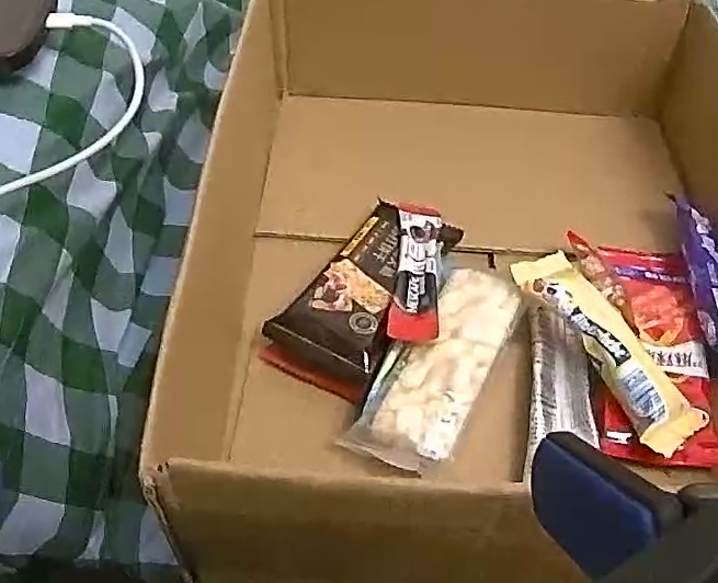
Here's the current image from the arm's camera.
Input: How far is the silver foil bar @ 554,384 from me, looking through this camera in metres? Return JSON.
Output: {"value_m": 0.384}
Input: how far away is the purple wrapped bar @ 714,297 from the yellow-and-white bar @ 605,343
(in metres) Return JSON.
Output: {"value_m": 0.078}
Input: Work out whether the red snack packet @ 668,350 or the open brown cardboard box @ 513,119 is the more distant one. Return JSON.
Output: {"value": "open brown cardboard box"}
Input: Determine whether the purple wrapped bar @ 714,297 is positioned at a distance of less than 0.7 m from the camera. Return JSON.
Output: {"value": true}
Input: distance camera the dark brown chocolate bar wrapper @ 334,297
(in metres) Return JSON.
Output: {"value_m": 0.399}
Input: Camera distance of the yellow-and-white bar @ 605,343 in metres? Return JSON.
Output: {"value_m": 0.371}
